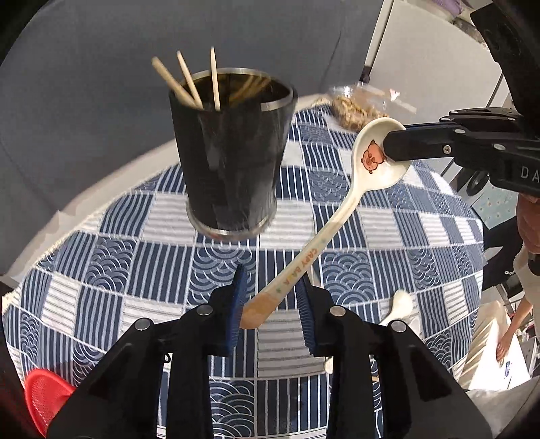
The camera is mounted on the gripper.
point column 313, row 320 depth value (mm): 75
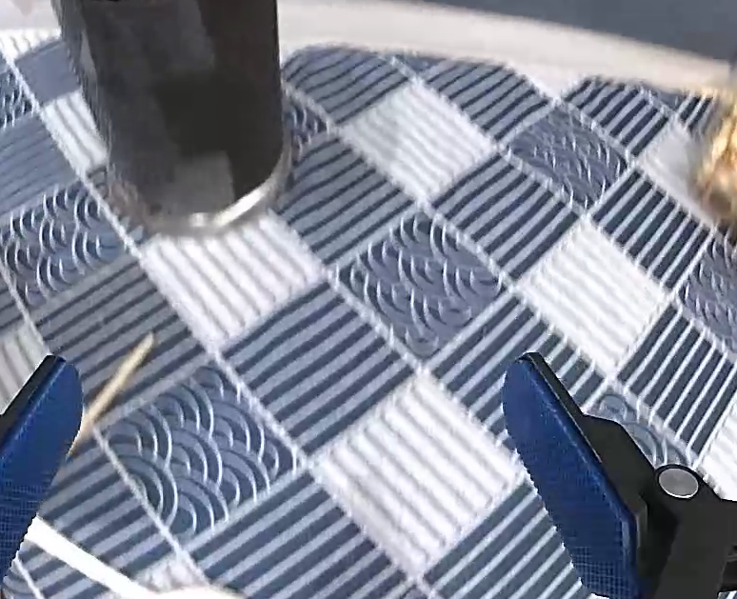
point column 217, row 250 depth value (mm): 316
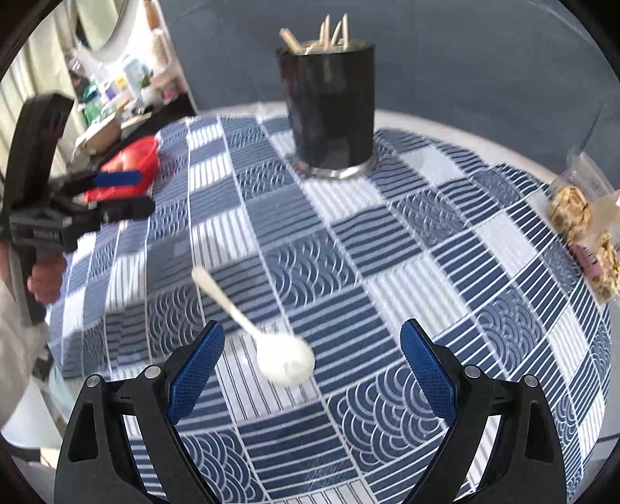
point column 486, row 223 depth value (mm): 221
